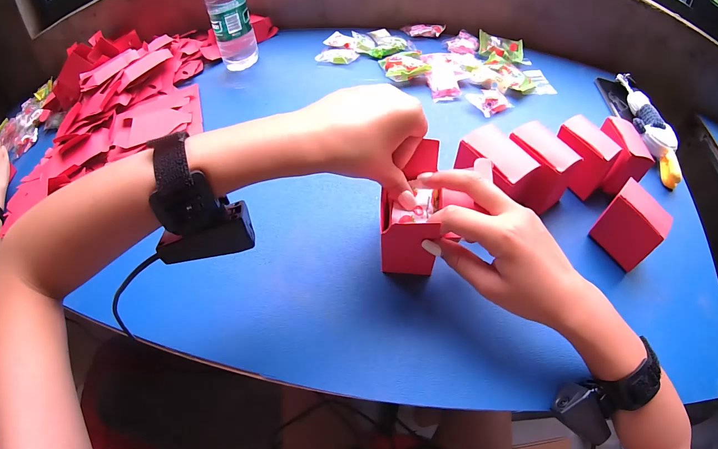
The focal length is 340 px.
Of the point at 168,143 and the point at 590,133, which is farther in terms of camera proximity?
the point at 590,133

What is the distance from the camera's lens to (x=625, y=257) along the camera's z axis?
0.281 meters

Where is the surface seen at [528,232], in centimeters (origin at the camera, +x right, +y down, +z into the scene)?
(11.0, 0.4, 20.5)

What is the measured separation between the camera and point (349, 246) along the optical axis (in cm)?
32.7

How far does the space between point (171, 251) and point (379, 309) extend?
0.179 m

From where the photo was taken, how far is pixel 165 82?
1.629ft

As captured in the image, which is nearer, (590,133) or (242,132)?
(242,132)

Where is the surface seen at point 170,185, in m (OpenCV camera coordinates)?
(-0.102, -0.022, 0.165)

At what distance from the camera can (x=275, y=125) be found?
0.196 m

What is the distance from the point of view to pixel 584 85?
18.65 inches

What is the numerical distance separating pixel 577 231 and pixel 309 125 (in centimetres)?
30.1

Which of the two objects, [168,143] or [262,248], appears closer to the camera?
[168,143]

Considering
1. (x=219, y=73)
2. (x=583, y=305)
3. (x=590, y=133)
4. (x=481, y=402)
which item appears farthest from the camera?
(x=219, y=73)

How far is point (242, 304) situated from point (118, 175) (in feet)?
0.583

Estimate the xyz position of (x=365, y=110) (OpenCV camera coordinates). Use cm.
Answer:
(0.3, -7.4, 21.5)

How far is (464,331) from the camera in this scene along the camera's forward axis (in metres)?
0.277

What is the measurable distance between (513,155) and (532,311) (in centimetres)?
15.0

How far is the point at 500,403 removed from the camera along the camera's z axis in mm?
238

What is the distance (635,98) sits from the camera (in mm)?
405

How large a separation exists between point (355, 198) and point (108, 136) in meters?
0.404

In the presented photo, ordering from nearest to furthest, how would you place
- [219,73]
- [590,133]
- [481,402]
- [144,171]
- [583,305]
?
[144,171] < [583,305] < [481,402] < [590,133] < [219,73]

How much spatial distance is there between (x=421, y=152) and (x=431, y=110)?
0.607 feet

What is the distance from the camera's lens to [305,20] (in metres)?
0.598
